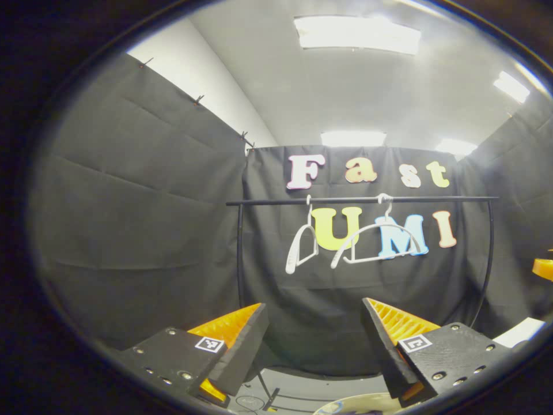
distance camera the point at column 270, row 306
No need to be exact. 983 millimeters
Measure the straight-line distance from the point at column 215, row 265 to the point at column 270, row 306. No need to be exact. 443 millimeters
Along the viewing direction, how far away is the point at column 247, row 222? No need to be exact. 1280 millimeters
From where the camera stands, is the point at column 215, row 265 or the point at column 384, row 332 closer? the point at column 384, row 332
From this vantage point, how far off is the point at column 423, row 319? No need to be exact. 615 millimeters
Work out how far the point at column 264, row 282 is from the camera's viewpoint. No need to be exact. 1060 millimeters
From the point at column 384, row 332, how far is the point at column 353, row 150? No need to be exact. 1432 millimeters
